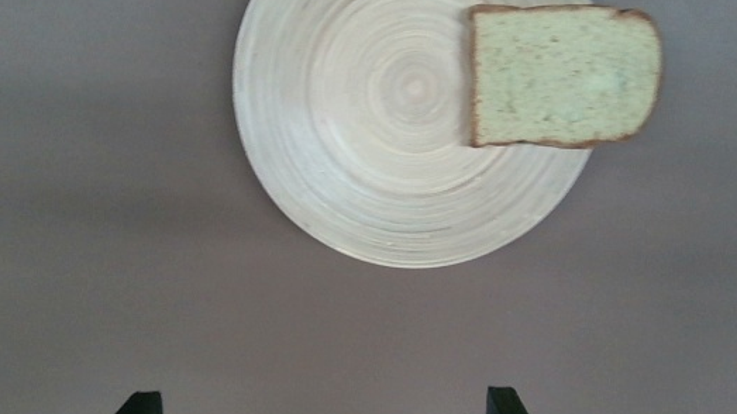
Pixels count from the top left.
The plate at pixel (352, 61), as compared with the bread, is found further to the left in the image.
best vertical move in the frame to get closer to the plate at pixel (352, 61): up
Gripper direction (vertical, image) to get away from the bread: down.
